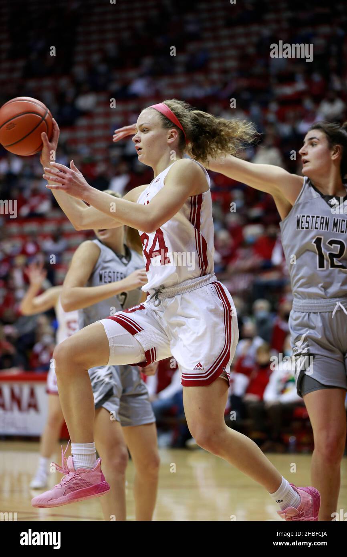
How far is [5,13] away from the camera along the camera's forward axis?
19.2 m

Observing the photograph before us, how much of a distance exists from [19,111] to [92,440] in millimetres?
1888

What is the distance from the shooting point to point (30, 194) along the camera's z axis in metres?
16.1

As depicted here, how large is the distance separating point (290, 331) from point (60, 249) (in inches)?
429

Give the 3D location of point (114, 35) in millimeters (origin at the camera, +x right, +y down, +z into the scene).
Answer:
(-1587, -6538, 18281)

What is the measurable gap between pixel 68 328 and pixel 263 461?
3.69 m

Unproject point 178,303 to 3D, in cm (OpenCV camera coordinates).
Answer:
(2, 12, 337)

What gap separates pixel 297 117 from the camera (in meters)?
13.3

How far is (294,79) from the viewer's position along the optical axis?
14.5m

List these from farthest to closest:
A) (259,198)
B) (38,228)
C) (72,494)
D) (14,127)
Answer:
(38,228)
(259,198)
(14,127)
(72,494)

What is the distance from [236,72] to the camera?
51.3ft

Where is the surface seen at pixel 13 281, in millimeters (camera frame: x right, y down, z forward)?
(-3247, 69, 13805)

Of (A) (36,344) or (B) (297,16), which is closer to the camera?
(A) (36,344)

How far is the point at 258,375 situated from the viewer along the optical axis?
31.1 feet

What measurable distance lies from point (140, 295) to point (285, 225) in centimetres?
112

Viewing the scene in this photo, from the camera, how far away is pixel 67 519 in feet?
16.5

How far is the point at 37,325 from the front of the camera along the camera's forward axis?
12219mm

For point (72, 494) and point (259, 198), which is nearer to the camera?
point (72, 494)

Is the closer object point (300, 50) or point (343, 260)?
point (343, 260)

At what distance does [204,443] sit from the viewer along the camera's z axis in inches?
126

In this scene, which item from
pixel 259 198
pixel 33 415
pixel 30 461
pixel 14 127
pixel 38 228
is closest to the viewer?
pixel 14 127

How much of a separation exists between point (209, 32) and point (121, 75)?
2491 millimetres

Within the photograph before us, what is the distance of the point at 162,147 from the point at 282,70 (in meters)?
12.0
